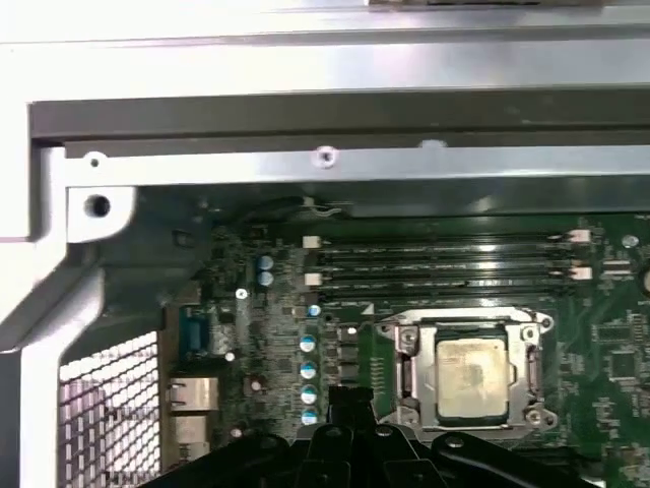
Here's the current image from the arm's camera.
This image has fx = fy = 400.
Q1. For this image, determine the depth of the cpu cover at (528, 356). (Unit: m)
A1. 0.226 metres.

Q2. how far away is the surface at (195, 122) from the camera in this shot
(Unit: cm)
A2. 8.6 centimetres.

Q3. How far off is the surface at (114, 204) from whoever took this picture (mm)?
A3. 88 millimetres.

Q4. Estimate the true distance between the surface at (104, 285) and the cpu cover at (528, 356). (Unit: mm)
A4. 218 millimetres.

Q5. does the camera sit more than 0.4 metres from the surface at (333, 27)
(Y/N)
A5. N.

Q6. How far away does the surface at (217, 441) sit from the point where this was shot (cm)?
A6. 22.1 centimetres.

